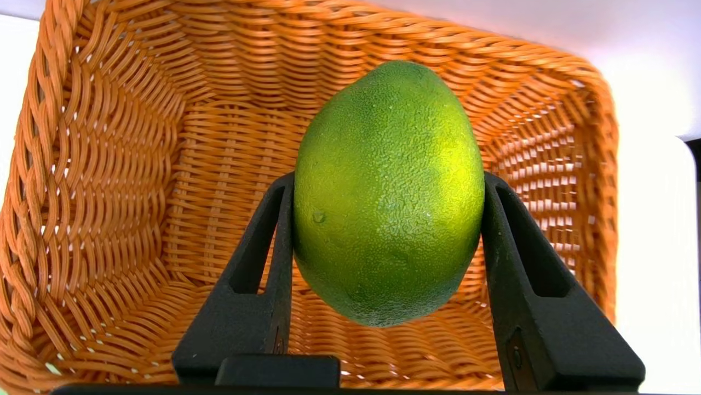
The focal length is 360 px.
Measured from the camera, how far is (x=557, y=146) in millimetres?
224

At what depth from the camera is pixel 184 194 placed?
227 millimetres

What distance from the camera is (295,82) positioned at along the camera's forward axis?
0.22 meters

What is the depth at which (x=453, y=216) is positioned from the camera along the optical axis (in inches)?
3.89

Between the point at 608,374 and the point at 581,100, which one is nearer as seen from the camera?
the point at 608,374

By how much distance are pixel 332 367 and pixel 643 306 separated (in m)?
0.35

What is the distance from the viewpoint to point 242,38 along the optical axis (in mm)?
190

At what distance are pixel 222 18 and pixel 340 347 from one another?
184mm

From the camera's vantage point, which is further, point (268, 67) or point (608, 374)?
point (268, 67)

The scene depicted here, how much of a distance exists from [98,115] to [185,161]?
6.3cm

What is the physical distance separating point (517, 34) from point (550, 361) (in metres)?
0.20

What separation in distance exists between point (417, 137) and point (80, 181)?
0.518ft

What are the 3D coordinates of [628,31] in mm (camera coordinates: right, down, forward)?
(153, -94, 196)

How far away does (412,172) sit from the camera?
0.312 ft

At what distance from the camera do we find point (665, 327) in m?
0.30

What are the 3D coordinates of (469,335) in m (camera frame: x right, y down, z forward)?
(0.073, 0.085, 0.223)

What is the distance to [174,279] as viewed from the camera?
22.2 cm

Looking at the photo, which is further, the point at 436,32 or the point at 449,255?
the point at 436,32

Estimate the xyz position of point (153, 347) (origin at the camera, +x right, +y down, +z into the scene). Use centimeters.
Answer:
(-9.5, 7.0, 16.7)

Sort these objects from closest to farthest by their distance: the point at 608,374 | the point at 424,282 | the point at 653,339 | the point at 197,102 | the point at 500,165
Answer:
the point at 608,374
the point at 424,282
the point at 197,102
the point at 500,165
the point at 653,339

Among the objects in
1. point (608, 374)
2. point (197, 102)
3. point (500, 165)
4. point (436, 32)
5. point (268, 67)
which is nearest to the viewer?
point (608, 374)

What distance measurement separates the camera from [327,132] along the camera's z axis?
106mm

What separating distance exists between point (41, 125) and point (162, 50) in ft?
0.24
